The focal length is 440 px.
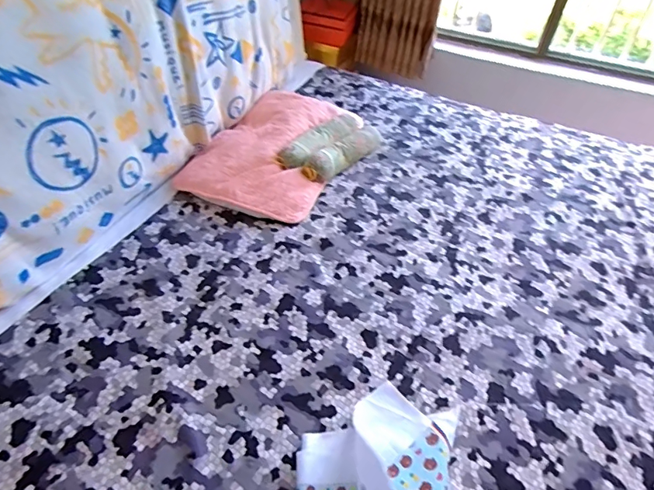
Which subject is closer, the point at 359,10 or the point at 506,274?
the point at 506,274

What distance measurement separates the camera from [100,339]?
921 millimetres

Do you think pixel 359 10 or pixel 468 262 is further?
pixel 359 10

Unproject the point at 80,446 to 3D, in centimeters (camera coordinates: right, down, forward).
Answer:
(-42.6, 34.7, 76.8)

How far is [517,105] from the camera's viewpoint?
2474 millimetres

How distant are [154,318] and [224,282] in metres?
0.178

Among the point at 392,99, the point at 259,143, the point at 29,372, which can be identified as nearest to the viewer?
the point at 29,372

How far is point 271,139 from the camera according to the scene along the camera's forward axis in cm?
138.4

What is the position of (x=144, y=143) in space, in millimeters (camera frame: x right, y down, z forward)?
(-481, -268, 1160)

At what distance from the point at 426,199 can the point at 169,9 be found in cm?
88.0

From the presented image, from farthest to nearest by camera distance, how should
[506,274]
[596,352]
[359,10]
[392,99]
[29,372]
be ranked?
[359,10] → [392,99] → [506,274] → [596,352] → [29,372]

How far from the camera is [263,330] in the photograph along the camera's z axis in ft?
3.205

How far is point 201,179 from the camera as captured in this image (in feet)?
4.268

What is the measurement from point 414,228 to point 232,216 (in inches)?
20.42

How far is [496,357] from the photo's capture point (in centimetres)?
97.1

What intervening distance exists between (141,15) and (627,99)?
2442 millimetres

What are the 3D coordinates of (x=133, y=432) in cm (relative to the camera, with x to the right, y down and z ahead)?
(-34.7, 33.6, 79.5)

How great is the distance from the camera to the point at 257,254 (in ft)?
3.788

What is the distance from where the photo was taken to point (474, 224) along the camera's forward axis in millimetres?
1304

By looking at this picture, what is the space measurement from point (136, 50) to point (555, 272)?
1209 millimetres

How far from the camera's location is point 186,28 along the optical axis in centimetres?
118.4

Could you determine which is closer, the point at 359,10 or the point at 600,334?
the point at 600,334

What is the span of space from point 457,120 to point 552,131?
0.395 meters
